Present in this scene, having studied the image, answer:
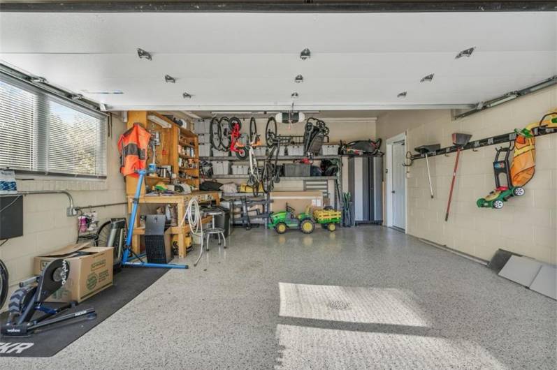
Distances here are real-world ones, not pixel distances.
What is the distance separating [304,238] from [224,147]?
118 inches

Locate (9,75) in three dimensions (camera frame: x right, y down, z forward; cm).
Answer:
(-260, -106, 217)

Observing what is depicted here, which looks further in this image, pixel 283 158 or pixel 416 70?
pixel 283 158

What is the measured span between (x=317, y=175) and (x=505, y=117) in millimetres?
3737

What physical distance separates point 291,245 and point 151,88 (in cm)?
330

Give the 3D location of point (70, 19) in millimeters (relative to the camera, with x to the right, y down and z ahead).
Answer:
(-1372, -1097, 1483)

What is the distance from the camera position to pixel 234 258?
3.50 m

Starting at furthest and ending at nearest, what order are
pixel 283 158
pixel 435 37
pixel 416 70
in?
pixel 283 158 → pixel 416 70 → pixel 435 37

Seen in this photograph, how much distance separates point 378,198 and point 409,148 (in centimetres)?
170

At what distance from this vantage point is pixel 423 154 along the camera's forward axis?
4.32 meters

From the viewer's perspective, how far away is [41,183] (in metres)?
2.39

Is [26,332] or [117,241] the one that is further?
[117,241]

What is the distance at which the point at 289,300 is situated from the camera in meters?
2.22

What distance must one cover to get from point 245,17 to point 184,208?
296 centimetres

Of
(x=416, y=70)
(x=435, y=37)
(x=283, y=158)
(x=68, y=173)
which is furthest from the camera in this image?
(x=283, y=158)

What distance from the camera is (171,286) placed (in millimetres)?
2562

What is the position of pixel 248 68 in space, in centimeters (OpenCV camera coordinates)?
(-29, -115, 220)

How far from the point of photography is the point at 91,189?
10.1 ft

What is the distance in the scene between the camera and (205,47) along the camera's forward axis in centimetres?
185

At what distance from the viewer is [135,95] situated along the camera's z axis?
2.92m

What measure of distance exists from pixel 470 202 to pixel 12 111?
5.78 meters

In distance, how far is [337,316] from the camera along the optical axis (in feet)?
6.43
